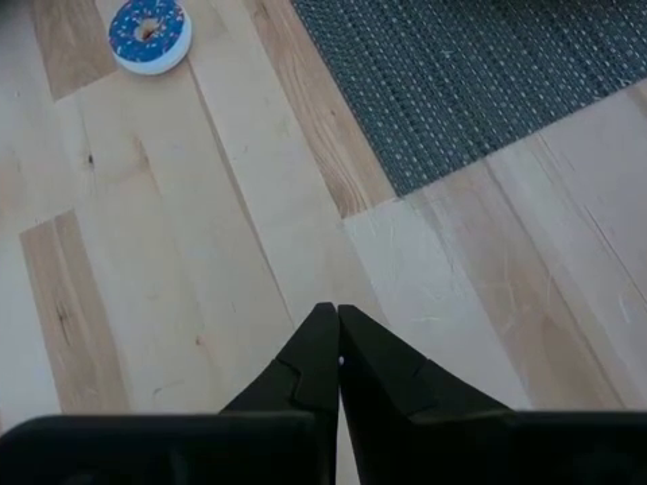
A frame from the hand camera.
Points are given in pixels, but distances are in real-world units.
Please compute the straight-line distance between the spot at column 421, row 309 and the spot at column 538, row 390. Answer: 6.2 centimetres.
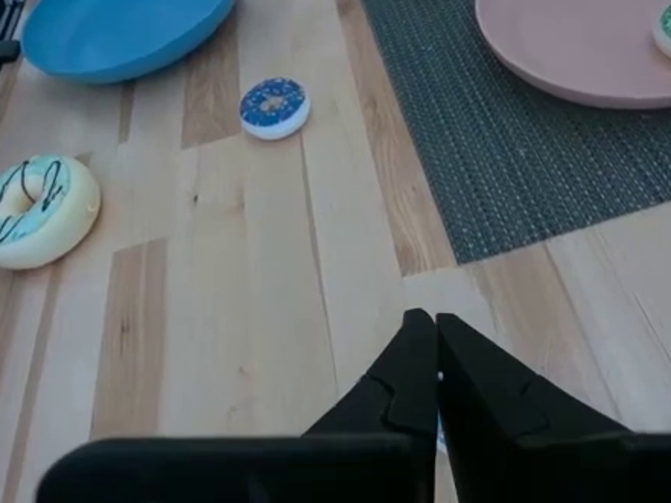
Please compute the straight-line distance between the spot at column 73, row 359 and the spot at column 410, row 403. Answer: 28.6 centimetres.
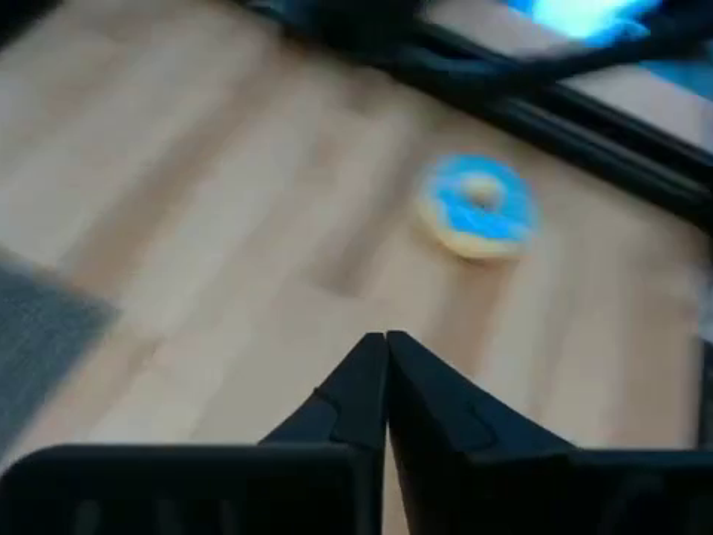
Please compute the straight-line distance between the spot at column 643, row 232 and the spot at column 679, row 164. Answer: 8.1 centimetres.
